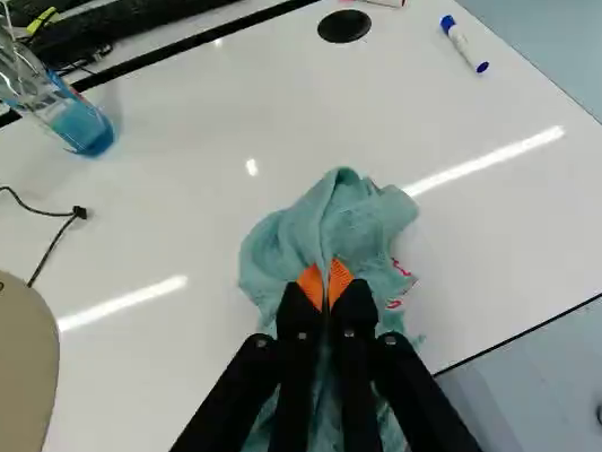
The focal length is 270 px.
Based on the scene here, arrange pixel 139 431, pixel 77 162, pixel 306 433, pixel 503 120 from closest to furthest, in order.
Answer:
pixel 306 433
pixel 139 431
pixel 503 120
pixel 77 162

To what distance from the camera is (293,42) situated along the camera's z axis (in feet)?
1.501

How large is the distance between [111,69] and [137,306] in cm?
44.9

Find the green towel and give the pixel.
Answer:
(336,217)

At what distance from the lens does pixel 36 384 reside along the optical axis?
0.282 meters

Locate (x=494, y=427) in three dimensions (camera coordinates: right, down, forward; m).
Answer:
(0.598, 0.626, 0.778)

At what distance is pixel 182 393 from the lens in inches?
10.30

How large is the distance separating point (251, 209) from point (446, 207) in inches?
8.91

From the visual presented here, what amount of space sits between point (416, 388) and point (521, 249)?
24.0 centimetres

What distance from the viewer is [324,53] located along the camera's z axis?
1.417 ft

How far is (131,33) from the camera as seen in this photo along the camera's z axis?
0.533 metres

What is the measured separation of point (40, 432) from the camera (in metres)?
0.266

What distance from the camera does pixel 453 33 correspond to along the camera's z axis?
0.381m

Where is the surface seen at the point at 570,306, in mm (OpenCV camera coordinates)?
(249, 75, 226)

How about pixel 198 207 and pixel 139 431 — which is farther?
pixel 198 207

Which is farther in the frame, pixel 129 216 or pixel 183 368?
pixel 129 216

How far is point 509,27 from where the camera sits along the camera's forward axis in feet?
4.579

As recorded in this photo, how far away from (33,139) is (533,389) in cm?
139.3
